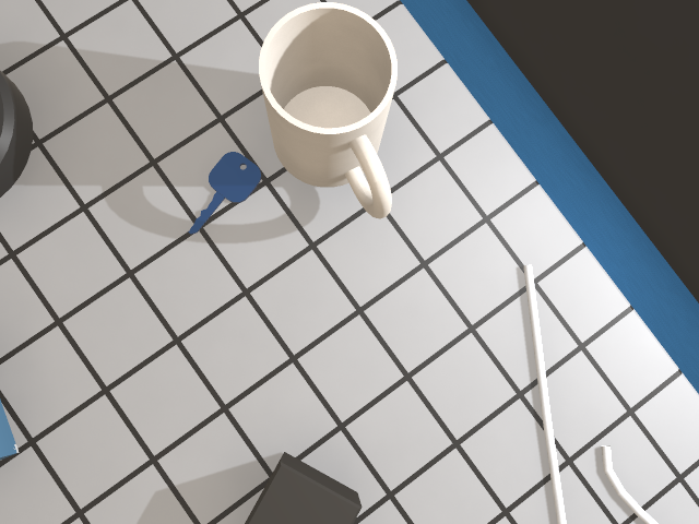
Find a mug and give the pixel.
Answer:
(331,88)

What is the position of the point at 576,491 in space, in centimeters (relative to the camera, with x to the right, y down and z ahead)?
(13.5, 13.7, 42.7)

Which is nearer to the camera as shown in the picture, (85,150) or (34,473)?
(34,473)

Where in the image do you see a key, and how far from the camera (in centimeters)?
[229, 183], 44.2 centimeters

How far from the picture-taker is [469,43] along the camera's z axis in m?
1.107

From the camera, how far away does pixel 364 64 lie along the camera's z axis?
40.2cm

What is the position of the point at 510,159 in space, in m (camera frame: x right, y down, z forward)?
(0.102, -0.065, 0.455)

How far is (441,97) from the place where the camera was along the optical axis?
45.9 cm

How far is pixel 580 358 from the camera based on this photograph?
0.438 metres

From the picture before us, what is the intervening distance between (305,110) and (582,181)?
2.424 ft

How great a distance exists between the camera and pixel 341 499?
375 mm

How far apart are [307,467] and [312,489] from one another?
1.33 inches

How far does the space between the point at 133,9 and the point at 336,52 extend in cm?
14.5

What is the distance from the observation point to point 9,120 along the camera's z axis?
1.351 ft

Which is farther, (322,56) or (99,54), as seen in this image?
(99,54)

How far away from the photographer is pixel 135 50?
17.91 inches

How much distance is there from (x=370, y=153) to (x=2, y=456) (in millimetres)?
255

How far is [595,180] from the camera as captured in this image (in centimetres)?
108.4
